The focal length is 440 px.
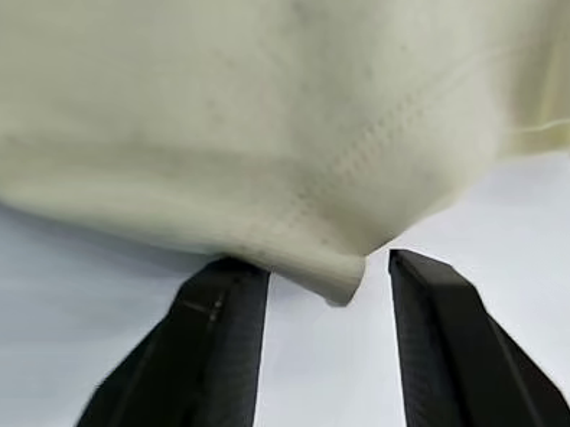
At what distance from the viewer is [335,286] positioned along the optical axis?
0.284 feet

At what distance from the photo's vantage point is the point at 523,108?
0.300ft

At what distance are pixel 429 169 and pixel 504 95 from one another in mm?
27

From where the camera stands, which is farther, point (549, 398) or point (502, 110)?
point (502, 110)

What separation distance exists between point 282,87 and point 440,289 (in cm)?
4.5

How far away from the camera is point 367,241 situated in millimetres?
86

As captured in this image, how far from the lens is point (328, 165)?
0.081 m

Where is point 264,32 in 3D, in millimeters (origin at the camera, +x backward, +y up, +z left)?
(-80, 32, 3)

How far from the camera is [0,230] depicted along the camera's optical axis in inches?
3.38

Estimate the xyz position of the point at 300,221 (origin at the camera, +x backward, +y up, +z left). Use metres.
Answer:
(-0.083, -0.002, -0.003)

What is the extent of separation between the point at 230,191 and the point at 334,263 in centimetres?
2.4

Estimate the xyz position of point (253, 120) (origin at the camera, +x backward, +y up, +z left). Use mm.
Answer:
(-80, 17, 5)

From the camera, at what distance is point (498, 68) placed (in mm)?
89

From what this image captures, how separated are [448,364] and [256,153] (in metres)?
0.048

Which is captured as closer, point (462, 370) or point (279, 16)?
point (462, 370)

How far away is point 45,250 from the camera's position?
0.280 feet

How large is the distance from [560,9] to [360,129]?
0.173 feet

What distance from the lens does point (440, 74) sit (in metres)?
0.082

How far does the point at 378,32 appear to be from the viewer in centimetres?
7.8

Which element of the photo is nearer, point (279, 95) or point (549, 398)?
point (549, 398)

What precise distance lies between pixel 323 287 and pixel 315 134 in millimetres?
30
